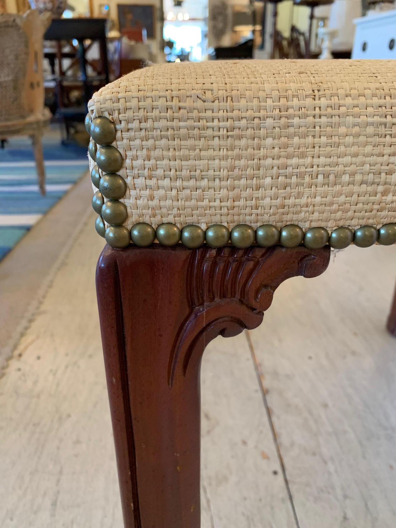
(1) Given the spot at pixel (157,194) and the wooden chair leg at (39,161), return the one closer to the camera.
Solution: The spot at pixel (157,194)
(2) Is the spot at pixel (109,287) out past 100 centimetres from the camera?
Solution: Yes
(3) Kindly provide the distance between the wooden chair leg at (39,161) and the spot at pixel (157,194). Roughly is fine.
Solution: 182 centimetres
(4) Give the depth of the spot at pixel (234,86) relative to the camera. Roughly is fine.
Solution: 153 centimetres
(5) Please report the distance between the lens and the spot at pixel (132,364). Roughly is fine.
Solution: 159 centimetres
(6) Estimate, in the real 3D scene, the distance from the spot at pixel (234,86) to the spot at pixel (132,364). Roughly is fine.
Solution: 77 centimetres
